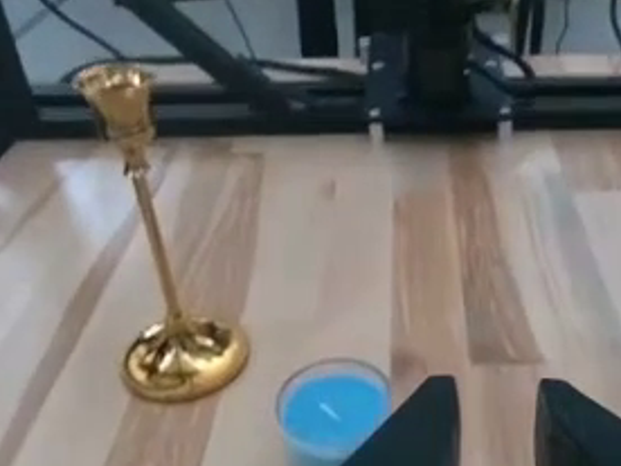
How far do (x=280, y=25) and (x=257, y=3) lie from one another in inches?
1.53

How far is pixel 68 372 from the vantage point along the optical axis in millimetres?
408

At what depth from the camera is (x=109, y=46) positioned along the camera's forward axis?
2.547 ft

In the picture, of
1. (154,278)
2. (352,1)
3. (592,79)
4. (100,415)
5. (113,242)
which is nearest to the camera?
(100,415)

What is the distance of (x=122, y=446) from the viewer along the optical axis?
1.174ft

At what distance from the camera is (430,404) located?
91 millimetres

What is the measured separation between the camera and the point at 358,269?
46.3 cm

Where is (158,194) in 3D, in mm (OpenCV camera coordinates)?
(-108, -27, 565)

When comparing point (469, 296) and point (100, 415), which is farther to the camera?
point (469, 296)

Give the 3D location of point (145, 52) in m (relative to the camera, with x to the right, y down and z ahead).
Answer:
(-0.158, -0.176, 0.775)

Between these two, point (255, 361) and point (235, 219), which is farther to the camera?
point (235, 219)

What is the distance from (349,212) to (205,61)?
18.4 centimetres

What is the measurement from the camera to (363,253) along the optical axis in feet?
1.564

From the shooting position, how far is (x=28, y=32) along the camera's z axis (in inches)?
26.19

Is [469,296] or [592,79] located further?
[592,79]

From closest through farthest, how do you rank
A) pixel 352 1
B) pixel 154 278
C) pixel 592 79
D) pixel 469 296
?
pixel 469 296
pixel 154 278
pixel 592 79
pixel 352 1

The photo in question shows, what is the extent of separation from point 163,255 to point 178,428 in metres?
0.084

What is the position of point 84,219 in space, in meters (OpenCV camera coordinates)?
(-0.154, -0.008, 0.545)

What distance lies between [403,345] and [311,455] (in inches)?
4.46

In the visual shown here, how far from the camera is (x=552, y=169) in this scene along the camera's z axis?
54.7 centimetres

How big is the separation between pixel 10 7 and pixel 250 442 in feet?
1.434

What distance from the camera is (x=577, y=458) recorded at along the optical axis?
0.076 m

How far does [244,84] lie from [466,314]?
0.300m
